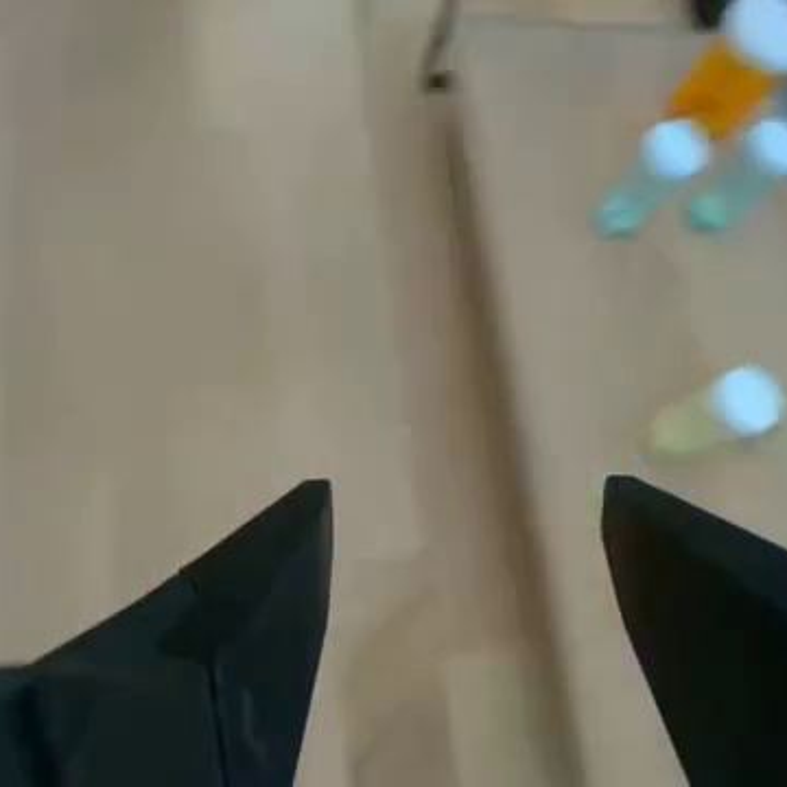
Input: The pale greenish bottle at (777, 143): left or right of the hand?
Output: The pale greenish bottle at (777, 143)? right.
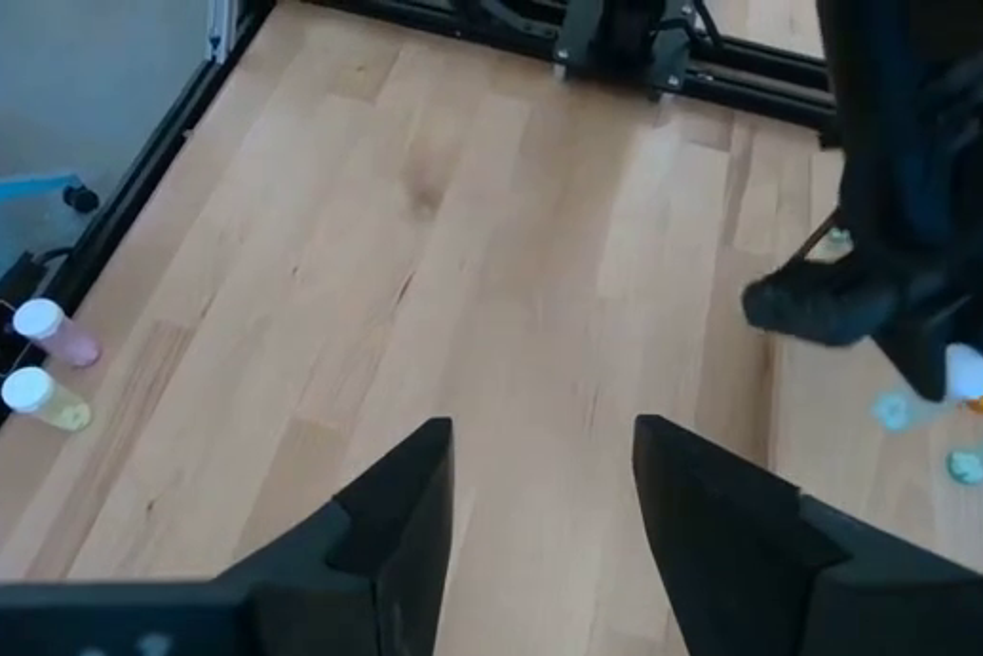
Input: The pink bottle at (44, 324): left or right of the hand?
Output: The pink bottle at (44, 324)? left.
